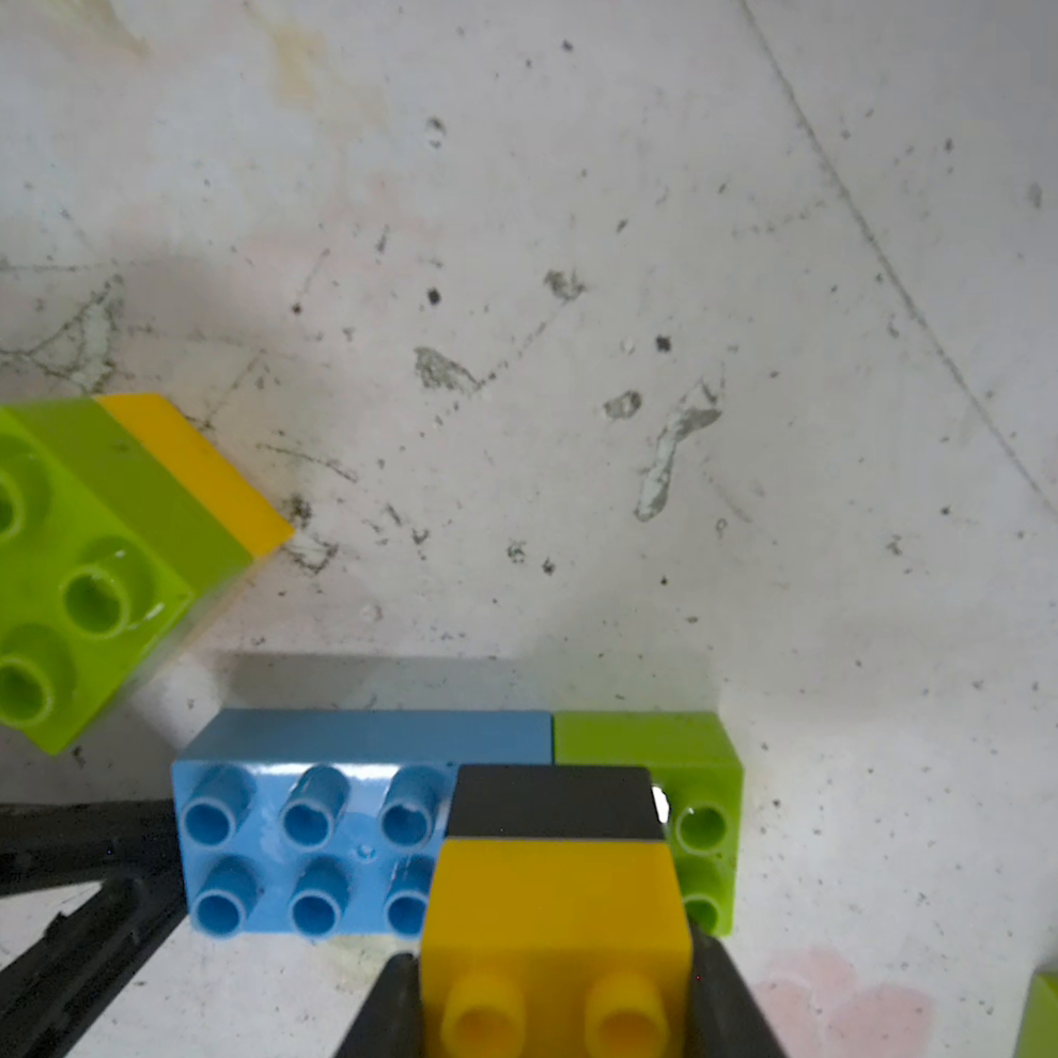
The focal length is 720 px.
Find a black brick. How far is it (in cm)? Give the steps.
Position in the image: (551, 803)
Edges: (453, 801), (657, 805)
Size in pixels = sqrt((657 - 453)^2 + (805 - 801)^2) = 204 px
Actual size ≈ 3.0 cm
Distance from the camera = focal length * actual size / size in pixels = 720 * 3.0 / 204 = 10.6 cm
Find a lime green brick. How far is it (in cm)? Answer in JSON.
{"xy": [701, 794], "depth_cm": 12.0}
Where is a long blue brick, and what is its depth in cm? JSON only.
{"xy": [325, 827], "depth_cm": 12.1}
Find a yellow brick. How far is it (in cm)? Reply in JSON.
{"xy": [559, 915], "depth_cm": 8.6}
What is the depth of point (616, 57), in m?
0.11
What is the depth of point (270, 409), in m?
0.12
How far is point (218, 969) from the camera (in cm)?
15.3
